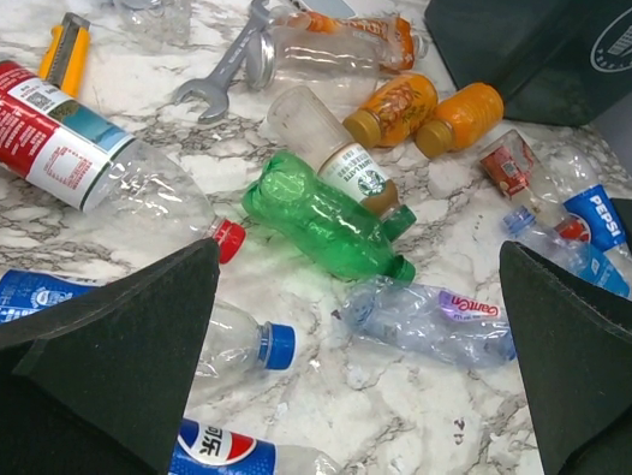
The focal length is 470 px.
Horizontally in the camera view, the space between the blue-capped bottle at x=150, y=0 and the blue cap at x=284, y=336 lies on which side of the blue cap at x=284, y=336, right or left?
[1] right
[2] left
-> [2]
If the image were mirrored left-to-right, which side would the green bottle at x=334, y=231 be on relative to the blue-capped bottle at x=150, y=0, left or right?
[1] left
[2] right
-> [1]
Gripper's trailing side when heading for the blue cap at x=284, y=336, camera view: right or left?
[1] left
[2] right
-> [2]
